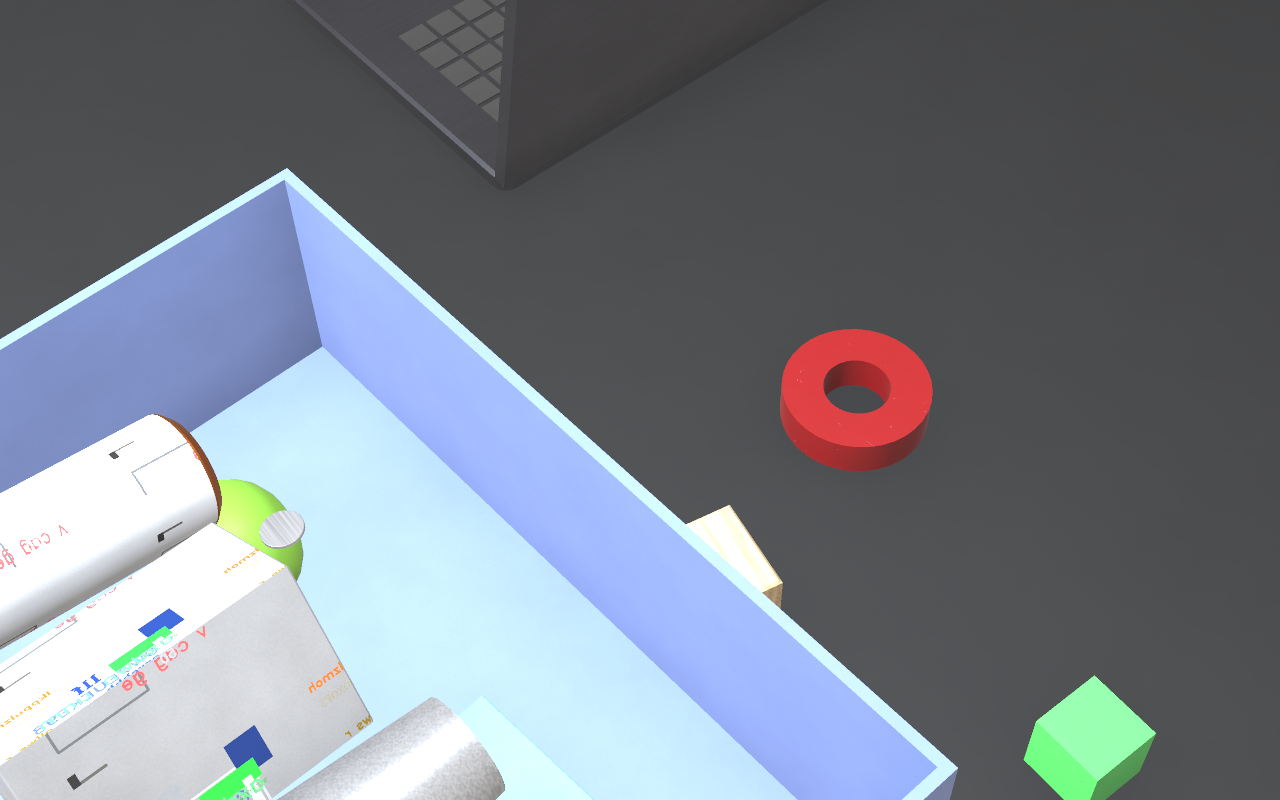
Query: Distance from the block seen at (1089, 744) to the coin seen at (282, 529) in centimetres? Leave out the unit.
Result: 34.4
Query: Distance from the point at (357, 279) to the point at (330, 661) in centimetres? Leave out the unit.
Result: 20.5
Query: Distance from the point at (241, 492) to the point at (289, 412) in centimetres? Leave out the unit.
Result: 10.6
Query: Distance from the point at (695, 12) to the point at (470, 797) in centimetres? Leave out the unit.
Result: 46.4
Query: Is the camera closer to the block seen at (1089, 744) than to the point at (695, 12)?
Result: yep
